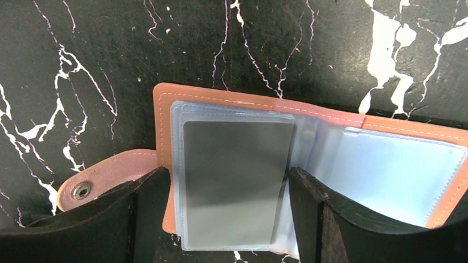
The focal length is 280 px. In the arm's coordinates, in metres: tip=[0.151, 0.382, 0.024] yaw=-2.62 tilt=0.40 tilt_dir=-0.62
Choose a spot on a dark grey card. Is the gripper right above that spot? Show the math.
Dark grey card: at (236, 150)
Spot straight below the gripper: (228, 170)
Error right in the image ~ 0.005 m
Error up in the image ~ 0.012 m
Image right, in the arm's axes = (cos(yaw), sin(yaw)) = (cos(-2.62), sin(-2.62)) = (-0.867, -0.498)
Image up, in the arm's axes = (-sin(yaw), cos(yaw)) = (0.498, -0.867)
Move = error right * image right + error up * image up = 0.005 * (-0.867, -0.498) + 0.012 * (0.498, -0.867) = (0.002, -0.013) m
Goal = tip + move = (0.151, 0.382) + (0.002, -0.013) = (0.153, 0.369) m
Length of the move = sqrt(0.002**2 + (-0.013)**2) = 0.013 m
Lined up (within 0.02 m)? 0.013 < 0.02, so yes
